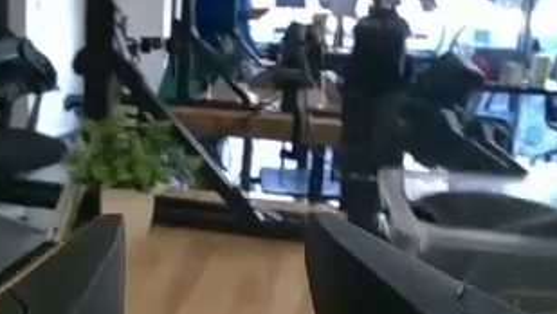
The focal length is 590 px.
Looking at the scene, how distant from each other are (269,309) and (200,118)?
1203 mm

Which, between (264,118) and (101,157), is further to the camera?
(264,118)

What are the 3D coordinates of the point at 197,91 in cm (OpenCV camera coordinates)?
(-28.3, -22.6, 200.0)

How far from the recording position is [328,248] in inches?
3.80

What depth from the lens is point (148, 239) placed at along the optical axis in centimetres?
74.5

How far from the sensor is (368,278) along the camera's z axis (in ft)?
0.274

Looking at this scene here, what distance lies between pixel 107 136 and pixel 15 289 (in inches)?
25.82

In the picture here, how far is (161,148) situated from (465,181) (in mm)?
349

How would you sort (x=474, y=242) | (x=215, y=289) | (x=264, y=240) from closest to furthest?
(x=474, y=242)
(x=215, y=289)
(x=264, y=240)

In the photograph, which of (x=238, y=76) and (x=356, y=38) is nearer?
(x=356, y=38)

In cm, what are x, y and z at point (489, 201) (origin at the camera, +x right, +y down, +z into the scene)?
(16.2, 3.5, 49.7)

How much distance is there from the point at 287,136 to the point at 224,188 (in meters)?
0.981

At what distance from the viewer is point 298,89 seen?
6.059 feet

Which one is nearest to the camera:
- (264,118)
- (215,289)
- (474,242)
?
(474,242)

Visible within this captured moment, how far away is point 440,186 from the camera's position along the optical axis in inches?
20.75

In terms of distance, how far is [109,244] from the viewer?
87mm

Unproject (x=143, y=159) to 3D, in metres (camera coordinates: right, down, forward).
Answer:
(-0.164, 0.003, 0.692)

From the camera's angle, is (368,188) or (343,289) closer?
(343,289)

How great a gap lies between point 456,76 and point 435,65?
24 mm

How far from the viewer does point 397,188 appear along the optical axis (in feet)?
1.702

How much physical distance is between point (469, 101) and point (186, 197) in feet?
1.266

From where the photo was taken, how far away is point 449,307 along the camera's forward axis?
0.241 feet

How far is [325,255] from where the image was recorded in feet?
0.323
